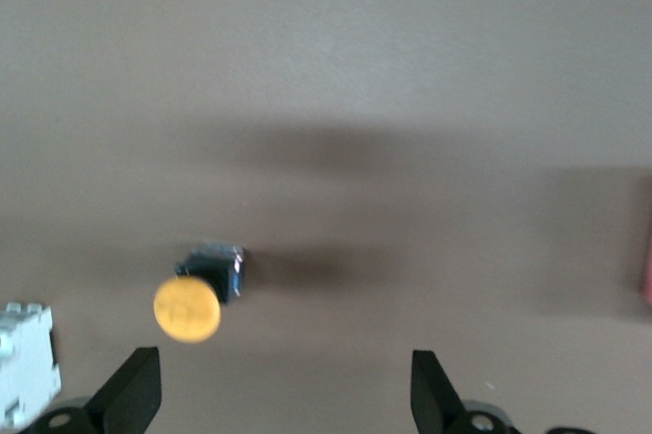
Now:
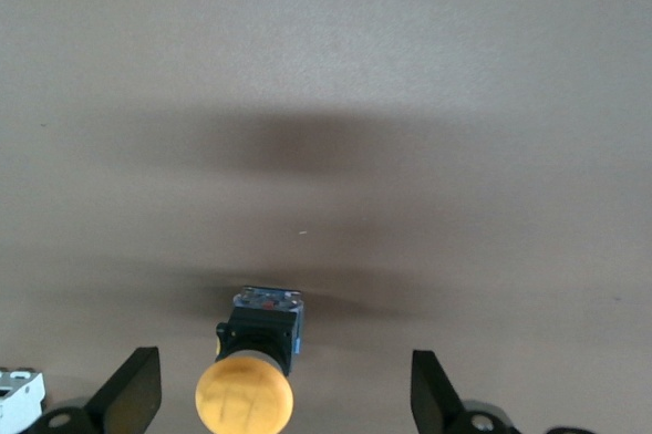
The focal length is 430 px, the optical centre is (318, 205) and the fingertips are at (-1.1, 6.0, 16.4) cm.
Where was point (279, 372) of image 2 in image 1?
[213, 293]
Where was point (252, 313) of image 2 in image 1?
[203, 259]
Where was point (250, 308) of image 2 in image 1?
[202, 256]
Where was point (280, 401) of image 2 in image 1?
[210, 308]
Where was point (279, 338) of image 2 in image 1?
[220, 276]
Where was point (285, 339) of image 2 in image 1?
[224, 276]
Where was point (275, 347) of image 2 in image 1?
[216, 282]
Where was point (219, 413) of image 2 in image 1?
[169, 315]
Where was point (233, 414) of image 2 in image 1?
[178, 316]
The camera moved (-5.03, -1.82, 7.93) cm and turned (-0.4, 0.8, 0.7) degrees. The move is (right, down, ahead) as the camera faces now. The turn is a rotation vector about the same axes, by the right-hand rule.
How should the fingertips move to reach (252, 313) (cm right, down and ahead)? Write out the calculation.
In image 1: (203, 259)
Lens distortion: small
Corrected for the turn = (203, 259) rotated by (0.4, -0.8, -0.7) degrees = (197, 258)
Parallax in x = 197 − 252 = -55 px
Pixels from centre = 197 − 318 = -121 px
Depth = (focal length × move right − pixels from centre × move ahead) / parallax = (430 × (-5.03) − (-121) × 7.93) / (-55) = (-2162.9 − (-959.53)) / (-55) = -1203.37 / (-55) = 21.9 cm
Right of the camera = (x − centre x) × depth / focal length = (252 − 318) × 21.9 / 430 = -3.4 cm
Down from the camera = (y − centre y) × depth / focal length = (313 − 205) × 21.9 / 430 = 5.5 cm
Offset = (right, down, depth) − fingertips = (-3.4, 5.5, 21.9) − (-1.1, 6.0, 16.4) = (-2.3, -0.5, 5.5) cm
Between the fingers? no
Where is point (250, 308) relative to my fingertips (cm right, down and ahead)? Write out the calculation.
In image 1: (202, 256)
Lens distortion: small
Corrected for the turn = (202, 256) rotated by (0.4, -0.8, -0.7) degrees = (196, 255)
Parallax in x = 196 − 250 = -54 px
Pixels from centre = 196 − 318 = -122 px
Depth = (focal length × move right − pixels from centre × move ahead) / parallax = (430 × (-5.03) − (-122) × 7.93) / (-54) = (-2162.9 − (-967.46)) / (-54) = -1195.44 / (-54) = 22.1 cm
Right of the camera = (x − centre x) × depth / focal length = (250 − 318) × 22.1 / 430 = -3.5 cm
Down from the camera = (y − centre y) × depth / focal length = (308 − 205) × 22.1 / 430 = 5.3 cm
Offset = (right, down, depth) − fingertips = (-3.5, 5.3, 22.1) − (-1.1, 6.0, 16.4) = (-2.4, -0.7, 5.7) cm
Between the fingers? no
